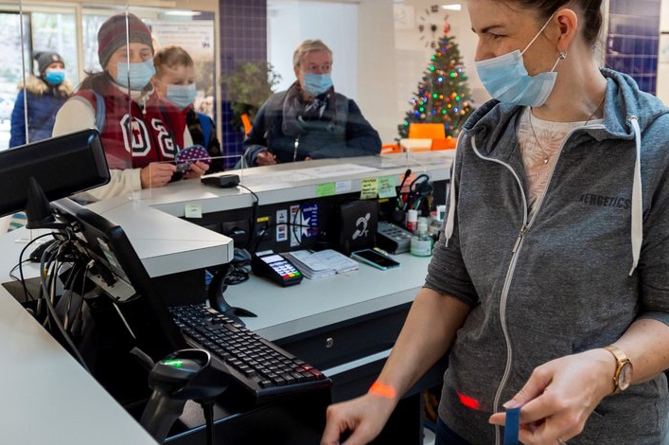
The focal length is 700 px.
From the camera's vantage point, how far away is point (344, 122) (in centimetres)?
338

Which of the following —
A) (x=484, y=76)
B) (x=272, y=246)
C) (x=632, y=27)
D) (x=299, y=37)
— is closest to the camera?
(x=484, y=76)

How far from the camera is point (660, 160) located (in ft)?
3.28

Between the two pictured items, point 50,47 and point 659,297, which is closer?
point 659,297

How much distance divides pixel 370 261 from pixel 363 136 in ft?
3.69

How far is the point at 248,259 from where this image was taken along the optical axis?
2112mm

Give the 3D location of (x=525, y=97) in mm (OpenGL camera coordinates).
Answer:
(321, 209, -1162)

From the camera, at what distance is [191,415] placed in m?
1.30

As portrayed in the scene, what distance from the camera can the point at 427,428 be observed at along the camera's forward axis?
259 cm

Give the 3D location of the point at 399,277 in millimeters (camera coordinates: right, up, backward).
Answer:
(208, -175, -2232)

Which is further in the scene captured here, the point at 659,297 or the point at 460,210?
the point at 460,210

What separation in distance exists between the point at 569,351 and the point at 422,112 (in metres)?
5.86

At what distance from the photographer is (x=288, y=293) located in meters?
2.10

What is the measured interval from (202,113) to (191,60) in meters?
0.23

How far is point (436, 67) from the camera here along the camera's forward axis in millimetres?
6233

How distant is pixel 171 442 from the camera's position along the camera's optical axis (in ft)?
3.92

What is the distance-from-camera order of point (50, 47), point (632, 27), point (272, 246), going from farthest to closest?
point (50, 47) > point (632, 27) > point (272, 246)

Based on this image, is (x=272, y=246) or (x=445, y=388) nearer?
(x=445, y=388)

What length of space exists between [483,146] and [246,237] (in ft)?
3.92

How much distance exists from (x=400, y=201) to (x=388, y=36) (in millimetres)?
1856

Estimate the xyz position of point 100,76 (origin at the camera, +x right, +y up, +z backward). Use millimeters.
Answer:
(-815, 512, -2498)

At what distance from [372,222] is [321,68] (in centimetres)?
103

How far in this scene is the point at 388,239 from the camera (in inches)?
101
